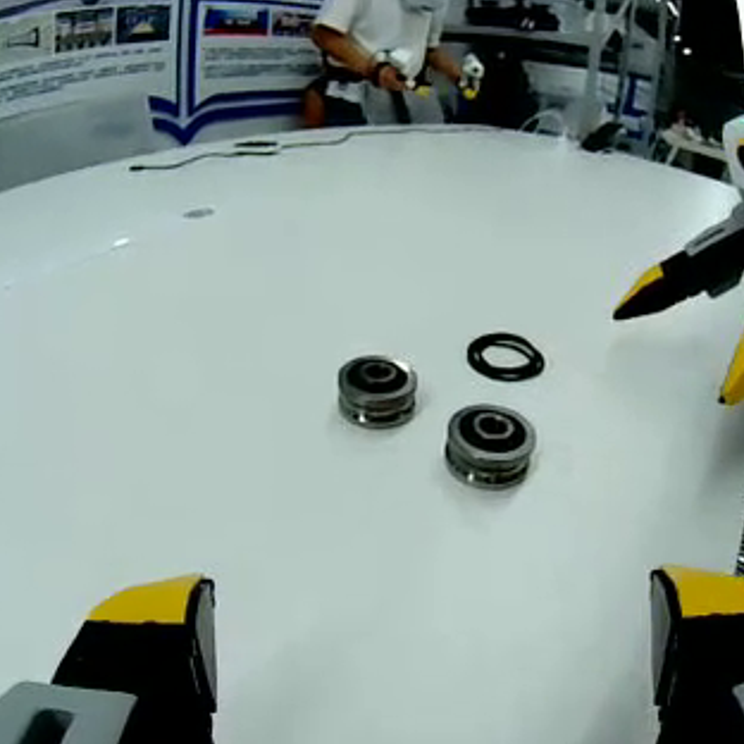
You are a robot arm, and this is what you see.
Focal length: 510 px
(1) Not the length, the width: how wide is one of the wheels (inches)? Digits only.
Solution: 1.5
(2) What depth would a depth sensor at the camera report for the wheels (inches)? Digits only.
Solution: 9.9
